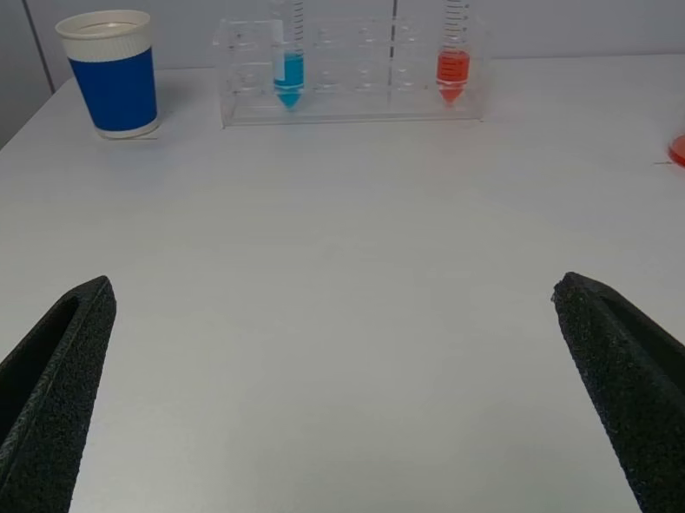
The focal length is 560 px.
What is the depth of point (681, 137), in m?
0.453
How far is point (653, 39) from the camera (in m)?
0.631
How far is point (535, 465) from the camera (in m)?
0.248
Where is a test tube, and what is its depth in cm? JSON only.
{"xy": [289, 79], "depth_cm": 51.4}
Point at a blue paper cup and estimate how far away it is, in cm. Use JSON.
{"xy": [108, 37], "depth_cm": 45.1}
